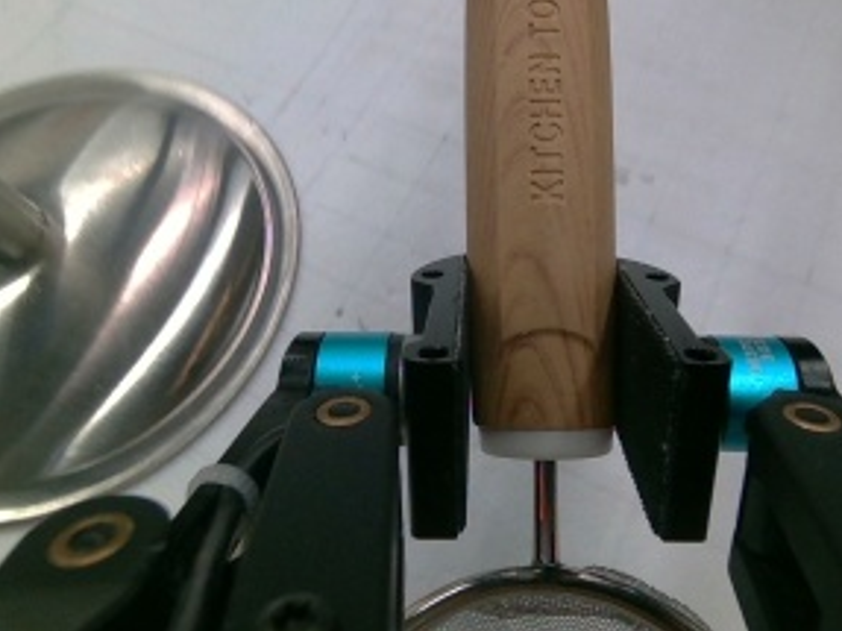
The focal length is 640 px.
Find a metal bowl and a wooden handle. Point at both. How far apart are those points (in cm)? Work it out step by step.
Metal bowl: at (48, 368), depth ≈ 16.8 cm
Wooden handle: at (541, 195), depth ≈ 9.9 cm
Offset in the image plane ≈ 12.9 cm
Depth offset = 16.8 − 9.9 = 6.9 cm
Straight-line distance = √(offset in the image plane² + depth offset²) = √(12.9² + 6.9²) = 14.6 cm
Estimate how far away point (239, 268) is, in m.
0.19
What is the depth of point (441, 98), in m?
0.22
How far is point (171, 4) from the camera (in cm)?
23.7
